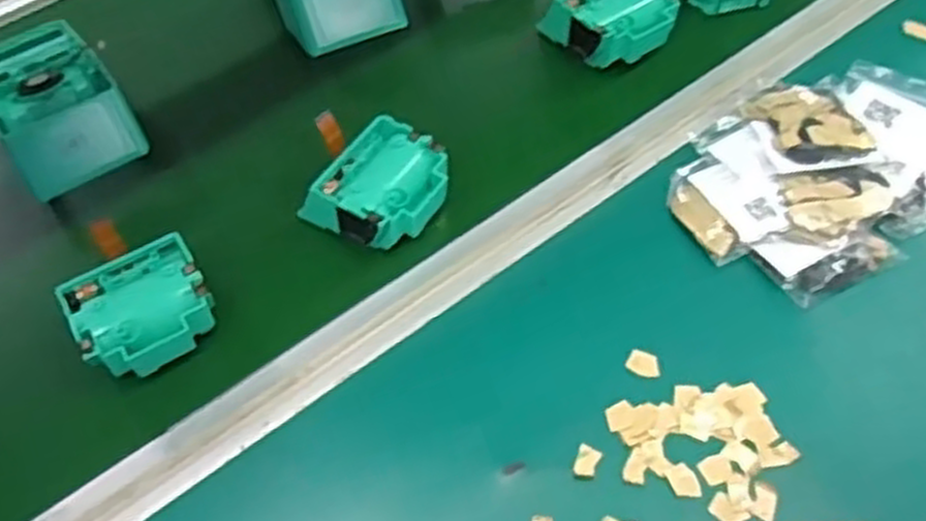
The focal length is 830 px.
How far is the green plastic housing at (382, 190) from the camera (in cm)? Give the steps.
Edges: (411, 125), (353, 241)
True size ≈ 8.0 cm
Size in pixels = √((411 - 353)² + (241 - 125)²) = 130 px
Depth = focal length · true size / size in pixels = 830 · 8.0 / 130 = 51.1 cm
